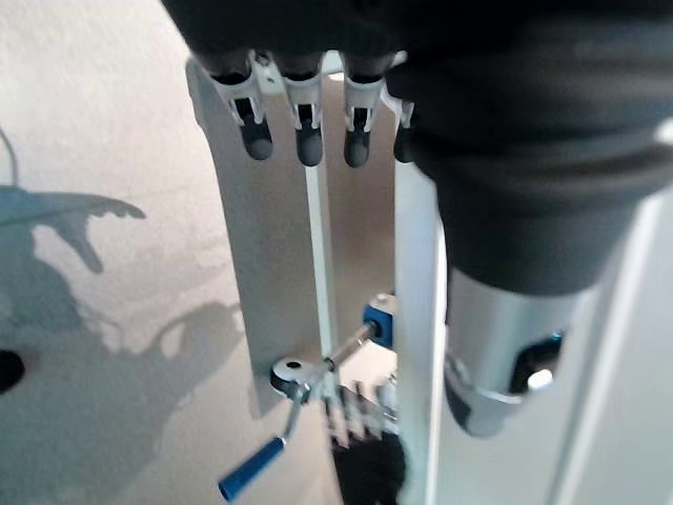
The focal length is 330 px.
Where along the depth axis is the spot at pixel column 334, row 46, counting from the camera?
Approximately 65mm.
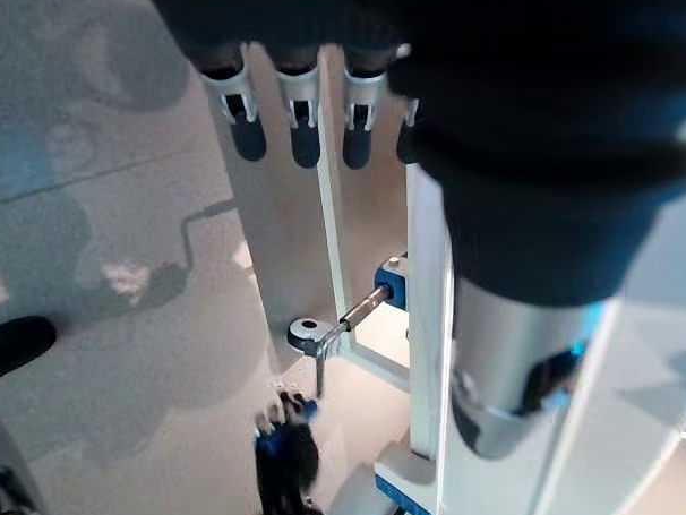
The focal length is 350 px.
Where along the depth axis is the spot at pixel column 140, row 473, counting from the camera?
Approximately 711mm.
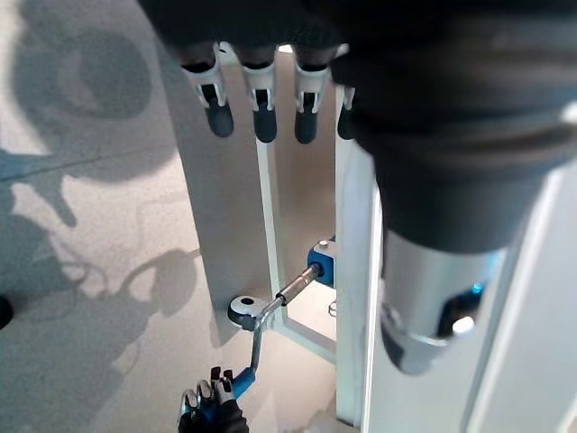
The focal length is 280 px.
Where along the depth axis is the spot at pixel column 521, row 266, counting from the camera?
Approximately 236mm.
